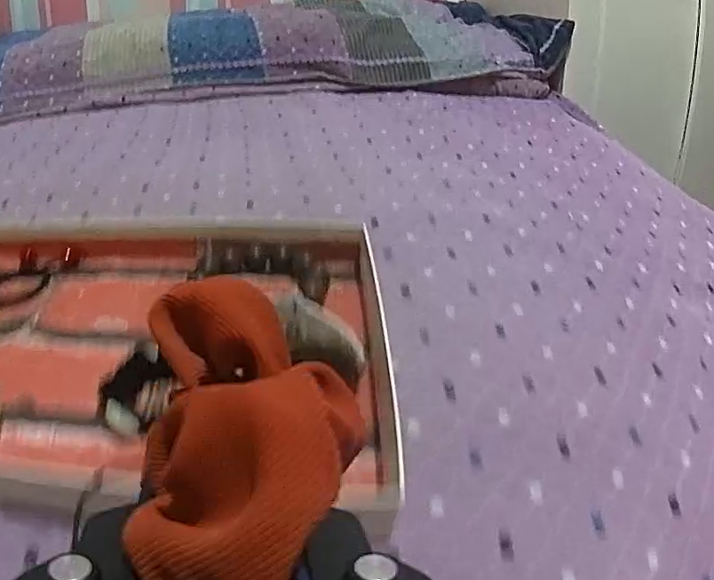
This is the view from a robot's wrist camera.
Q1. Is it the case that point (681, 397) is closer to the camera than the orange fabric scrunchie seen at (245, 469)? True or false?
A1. False

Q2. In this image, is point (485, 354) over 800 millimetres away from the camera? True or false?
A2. False

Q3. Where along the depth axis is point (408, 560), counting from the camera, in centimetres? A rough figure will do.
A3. The camera is 21 centimetres from point (408, 560).

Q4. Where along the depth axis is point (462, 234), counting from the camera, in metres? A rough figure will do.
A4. Roughly 0.47 metres.

